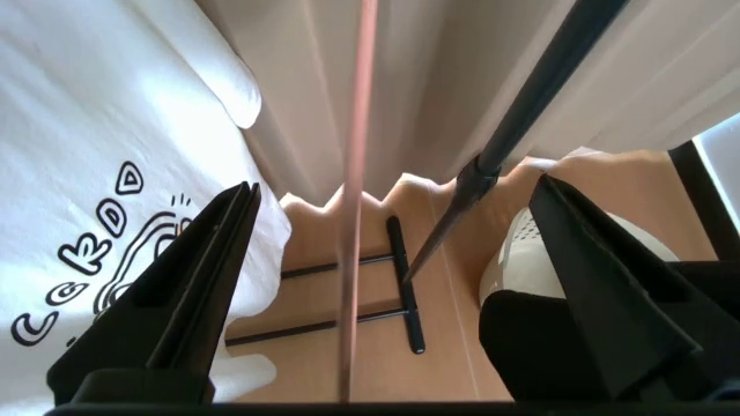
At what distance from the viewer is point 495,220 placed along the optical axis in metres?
1.159

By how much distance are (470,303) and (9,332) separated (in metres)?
0.977

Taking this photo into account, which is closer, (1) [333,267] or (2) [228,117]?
(2) [228,117]

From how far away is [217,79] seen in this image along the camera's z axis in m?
0.432

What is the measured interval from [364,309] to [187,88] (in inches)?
32.44

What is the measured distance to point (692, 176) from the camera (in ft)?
3.677

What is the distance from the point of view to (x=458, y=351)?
3.301ft

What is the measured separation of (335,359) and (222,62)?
0.846 metres

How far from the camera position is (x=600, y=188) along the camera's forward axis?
3.764ft

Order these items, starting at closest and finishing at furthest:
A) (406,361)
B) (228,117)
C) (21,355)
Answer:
(21,355), (228,117), (406,361)

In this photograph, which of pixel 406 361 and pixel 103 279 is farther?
pixel 406 361

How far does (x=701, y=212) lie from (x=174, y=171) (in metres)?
1.389

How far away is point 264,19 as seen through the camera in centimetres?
46.4

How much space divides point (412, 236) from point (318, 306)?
1.167 feet

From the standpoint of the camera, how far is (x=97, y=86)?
0.966 feet

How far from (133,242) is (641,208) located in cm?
130.1

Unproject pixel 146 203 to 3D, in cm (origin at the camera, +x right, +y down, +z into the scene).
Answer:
(-22.1, -0.5, 36.6)

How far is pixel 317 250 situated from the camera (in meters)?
1.143

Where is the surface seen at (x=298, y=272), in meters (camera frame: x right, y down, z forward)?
(-0.207, 0.190, 1.110)

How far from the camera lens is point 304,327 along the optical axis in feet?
3.450

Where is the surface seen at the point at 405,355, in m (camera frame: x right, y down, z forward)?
(0.101, 0.400, 1.010)

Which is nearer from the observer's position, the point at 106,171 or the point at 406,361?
the point at 106,171

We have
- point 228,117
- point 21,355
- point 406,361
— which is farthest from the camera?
point 406,361
